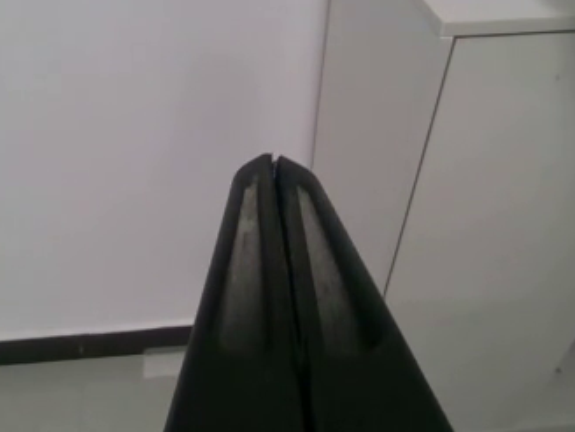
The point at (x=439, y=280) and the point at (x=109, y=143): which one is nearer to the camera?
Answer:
the point at (x=439, y=280)
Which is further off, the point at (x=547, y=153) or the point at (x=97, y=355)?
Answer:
The point at (x=97, y=355) is further away.
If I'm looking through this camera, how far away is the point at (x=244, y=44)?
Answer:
Somewhere near 66.0 cm.
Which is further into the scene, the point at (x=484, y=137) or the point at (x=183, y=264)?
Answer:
The point at (x=183, y=264) is farther.
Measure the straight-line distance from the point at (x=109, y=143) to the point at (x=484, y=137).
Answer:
About 47.3 cm.
